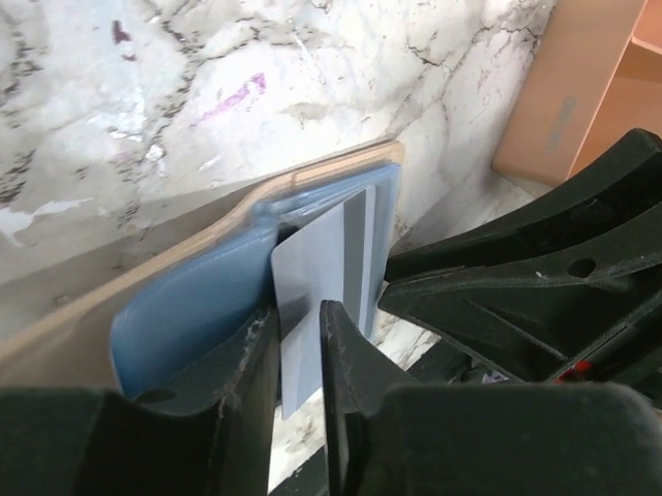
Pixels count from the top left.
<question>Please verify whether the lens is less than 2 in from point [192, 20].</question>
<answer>No.</answer>
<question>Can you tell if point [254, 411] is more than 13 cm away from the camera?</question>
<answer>No.</answer>
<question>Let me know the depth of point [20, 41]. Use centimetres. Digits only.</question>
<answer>8.3</answer>
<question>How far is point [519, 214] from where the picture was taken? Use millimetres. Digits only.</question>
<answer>198</answer>
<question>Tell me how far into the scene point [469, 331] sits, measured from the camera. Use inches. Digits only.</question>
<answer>7.9</answer>
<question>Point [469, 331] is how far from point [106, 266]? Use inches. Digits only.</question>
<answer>5.9</answer>
